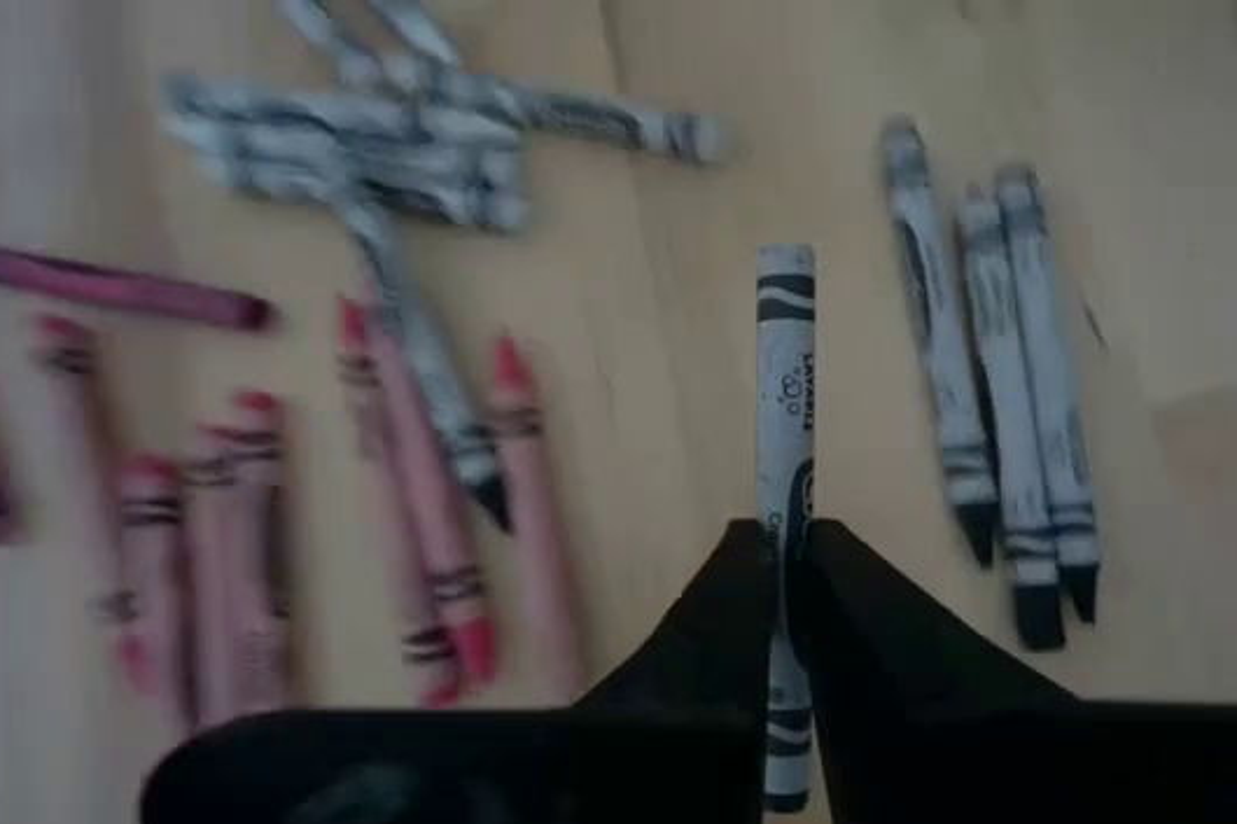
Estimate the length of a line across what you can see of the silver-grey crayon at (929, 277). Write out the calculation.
Real size ≈ 9.4 cm
Opposite edges: (900, 121), (985, 565)
Size in pixels = √((985 - 900)² + (565 - 121)²) = 452 px
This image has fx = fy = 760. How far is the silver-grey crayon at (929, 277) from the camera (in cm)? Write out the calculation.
Distance from the camera = focal length · real size / size in pixels = 760 · 9.4 / 452 = 15.8 cm
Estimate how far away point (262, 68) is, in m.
0.185
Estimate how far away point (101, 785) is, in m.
0.163
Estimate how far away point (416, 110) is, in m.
0.171
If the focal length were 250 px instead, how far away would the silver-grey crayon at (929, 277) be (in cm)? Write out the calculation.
Distance from the camera = focal length · real size / size in pixels = 250 · 9.4 / 452 = 5.2 cm
